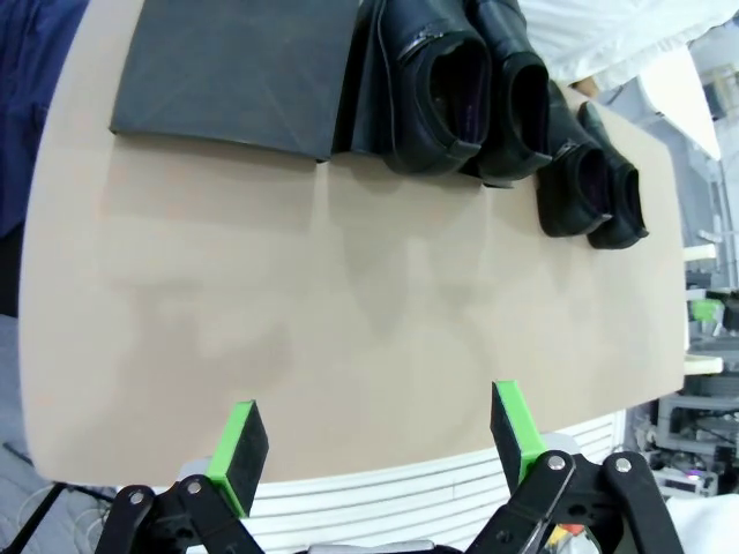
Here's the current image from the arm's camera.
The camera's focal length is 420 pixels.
> At what distance from the camera does the racked shoes at pixel (x=433, y=99) appear (centimeters)? Leave out the unit.
34.4
> Give a pixel on the tan table, and its distance along the optical axis in centimeters.
(x=346, y=300), 45.4 centimeters
> Any loose shoes in view? Write 1 for yes and 0 for no.
1
> Quick one: the surface at (x=520, y=170) nearer the lens than the black stand at pixel (x=230, y=68)? Write 1 for yes and 0 for no.
0
